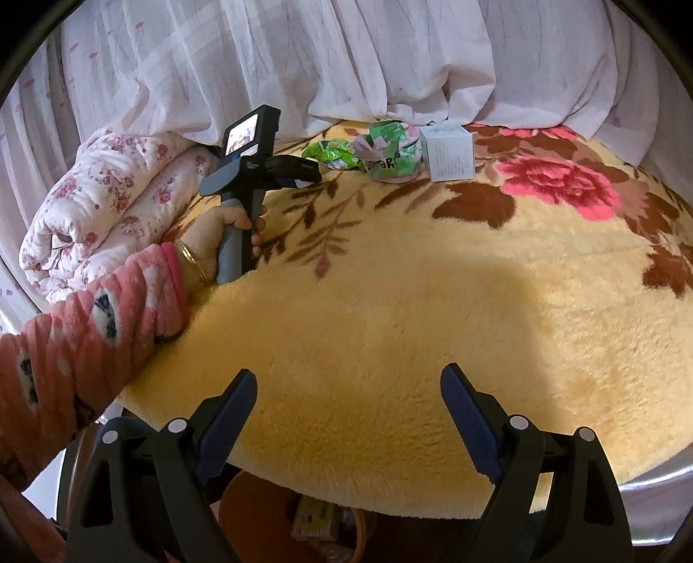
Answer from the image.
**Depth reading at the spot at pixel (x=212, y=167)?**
606 mm

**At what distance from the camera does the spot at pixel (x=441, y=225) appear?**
258 mm

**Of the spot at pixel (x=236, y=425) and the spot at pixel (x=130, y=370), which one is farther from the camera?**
The spot at pixel (x=130, y=370)

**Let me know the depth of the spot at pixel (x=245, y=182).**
240 mm

